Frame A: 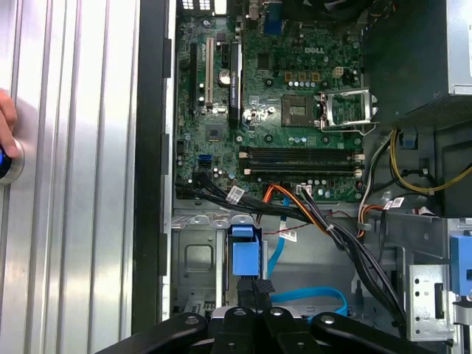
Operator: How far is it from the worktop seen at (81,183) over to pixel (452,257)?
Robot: About 0.420 metres
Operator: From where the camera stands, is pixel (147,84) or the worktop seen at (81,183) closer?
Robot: Pixel (147,84)
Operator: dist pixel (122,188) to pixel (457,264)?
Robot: About 0.373 metres
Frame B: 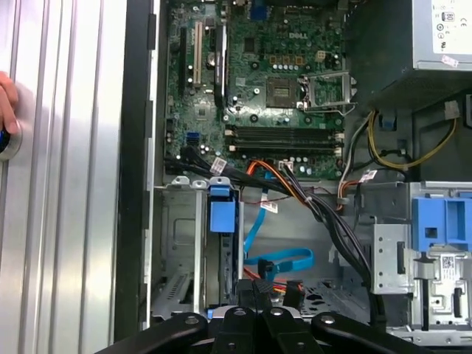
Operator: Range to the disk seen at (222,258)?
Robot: About 0.260 metres
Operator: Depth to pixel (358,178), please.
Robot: About 0.414 metres
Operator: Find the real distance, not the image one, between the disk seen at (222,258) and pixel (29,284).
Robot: About 0.318 metres
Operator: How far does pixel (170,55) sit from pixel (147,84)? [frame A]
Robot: About 0.031 metres
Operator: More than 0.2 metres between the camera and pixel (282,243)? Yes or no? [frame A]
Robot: Yes
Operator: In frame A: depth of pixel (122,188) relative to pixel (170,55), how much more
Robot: About 0.165 metres
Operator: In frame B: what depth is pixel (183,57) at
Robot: About 0.402 metres
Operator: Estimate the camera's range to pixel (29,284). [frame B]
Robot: About 0.403 metres
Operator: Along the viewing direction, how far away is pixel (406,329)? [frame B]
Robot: About 0.253 metres
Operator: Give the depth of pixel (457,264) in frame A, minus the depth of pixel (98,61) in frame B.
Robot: -0.195 metres
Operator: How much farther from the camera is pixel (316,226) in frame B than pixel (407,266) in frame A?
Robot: 0.182 metres
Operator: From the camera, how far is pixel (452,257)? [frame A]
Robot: About 0.235 metres
